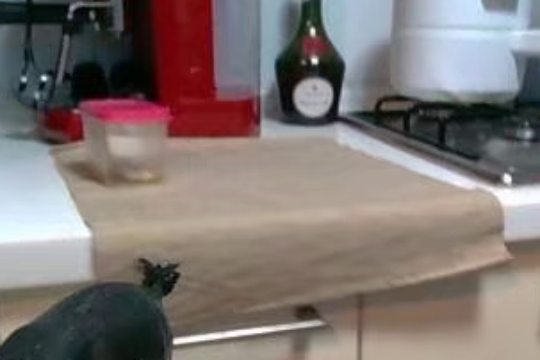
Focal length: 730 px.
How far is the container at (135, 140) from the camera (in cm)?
67.7
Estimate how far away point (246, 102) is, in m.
0.890
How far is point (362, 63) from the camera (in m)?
1.159
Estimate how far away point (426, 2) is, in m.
0.933
